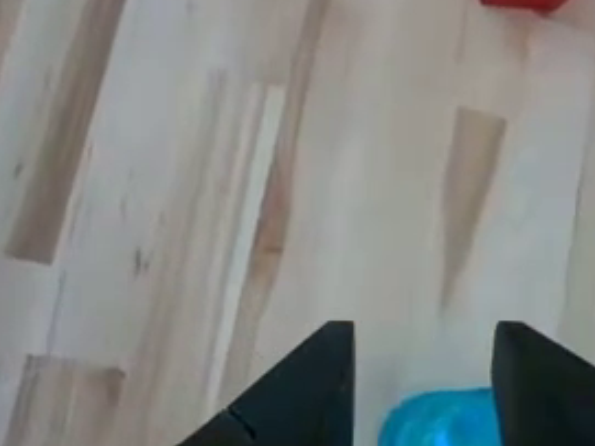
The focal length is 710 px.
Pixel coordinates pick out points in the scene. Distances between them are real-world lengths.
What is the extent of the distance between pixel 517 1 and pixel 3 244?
300 mm

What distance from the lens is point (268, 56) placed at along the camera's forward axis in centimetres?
37.5

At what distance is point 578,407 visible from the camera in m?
0.073

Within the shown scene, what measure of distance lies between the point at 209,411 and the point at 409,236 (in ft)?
0.442

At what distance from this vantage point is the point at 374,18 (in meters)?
0.390

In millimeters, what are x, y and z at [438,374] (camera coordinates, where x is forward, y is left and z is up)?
(368, -74, -80)

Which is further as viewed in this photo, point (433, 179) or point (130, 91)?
point (433, 179)

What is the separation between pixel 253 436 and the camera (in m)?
0.069

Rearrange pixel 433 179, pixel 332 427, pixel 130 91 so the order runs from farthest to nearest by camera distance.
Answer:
pixel 433 179, pixel 130 91, pixel 332 427

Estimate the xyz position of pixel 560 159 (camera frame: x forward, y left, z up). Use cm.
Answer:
(40.1, -15.3, 3.7)

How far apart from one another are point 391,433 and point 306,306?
7.5cm

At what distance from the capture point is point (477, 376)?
1.220 feet

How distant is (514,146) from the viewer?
396 mm

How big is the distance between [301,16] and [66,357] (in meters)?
0.207

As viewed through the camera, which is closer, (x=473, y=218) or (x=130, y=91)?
(x=130, y=91)

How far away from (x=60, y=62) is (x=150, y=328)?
0.134m

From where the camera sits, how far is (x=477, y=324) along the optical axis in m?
0.376

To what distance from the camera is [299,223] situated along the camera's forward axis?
1.198ft

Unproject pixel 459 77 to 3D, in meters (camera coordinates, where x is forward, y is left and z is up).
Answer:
(0.395, -0.092, 0.082)

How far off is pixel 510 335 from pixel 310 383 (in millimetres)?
32

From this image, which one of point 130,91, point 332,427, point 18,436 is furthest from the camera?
point 130,91

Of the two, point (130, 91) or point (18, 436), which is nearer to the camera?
point (18, 436)

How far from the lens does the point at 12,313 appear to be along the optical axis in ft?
1.093
